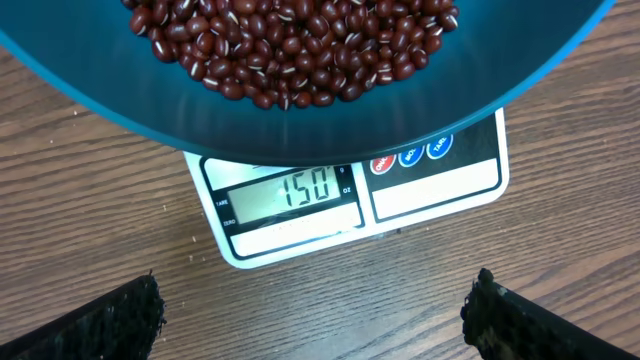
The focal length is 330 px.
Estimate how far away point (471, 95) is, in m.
0.083
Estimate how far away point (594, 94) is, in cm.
17.9
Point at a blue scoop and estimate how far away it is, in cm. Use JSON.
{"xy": [70, 36], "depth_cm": 8.1}
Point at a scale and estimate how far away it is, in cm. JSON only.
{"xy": [285, 211], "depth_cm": 16.1}
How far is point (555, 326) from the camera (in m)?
0.067
